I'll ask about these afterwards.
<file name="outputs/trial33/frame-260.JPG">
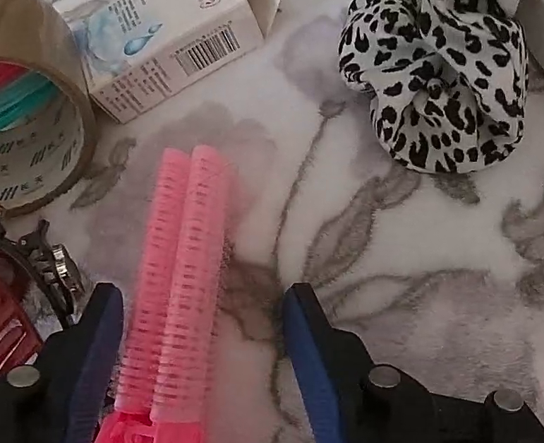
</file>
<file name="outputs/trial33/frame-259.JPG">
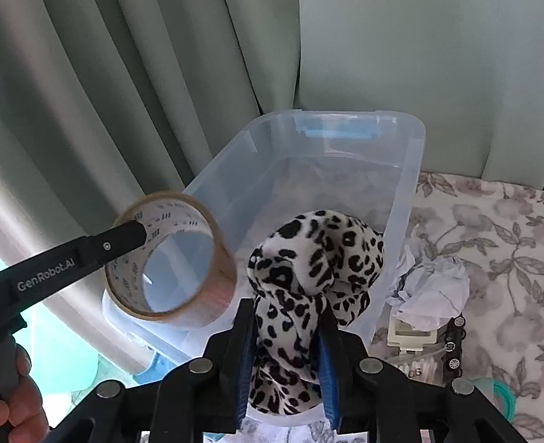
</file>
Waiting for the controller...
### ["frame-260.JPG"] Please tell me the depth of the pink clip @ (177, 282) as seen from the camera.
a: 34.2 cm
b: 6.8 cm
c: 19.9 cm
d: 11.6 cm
d

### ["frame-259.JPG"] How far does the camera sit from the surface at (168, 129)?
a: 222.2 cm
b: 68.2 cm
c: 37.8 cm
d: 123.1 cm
c

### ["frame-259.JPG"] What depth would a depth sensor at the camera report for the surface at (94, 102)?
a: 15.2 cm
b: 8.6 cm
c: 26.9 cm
c

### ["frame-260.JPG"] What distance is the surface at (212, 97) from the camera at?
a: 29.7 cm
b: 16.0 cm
b

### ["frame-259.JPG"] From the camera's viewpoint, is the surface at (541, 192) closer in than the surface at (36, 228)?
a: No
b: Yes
a

